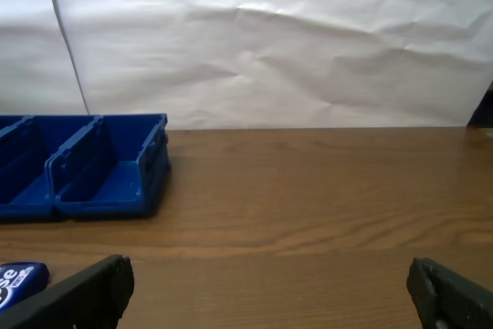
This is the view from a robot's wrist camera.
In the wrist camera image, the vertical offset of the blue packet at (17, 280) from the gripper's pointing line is 14 cm down.
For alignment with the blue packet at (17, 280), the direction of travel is left.
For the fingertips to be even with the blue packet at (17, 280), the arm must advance 10 cm.
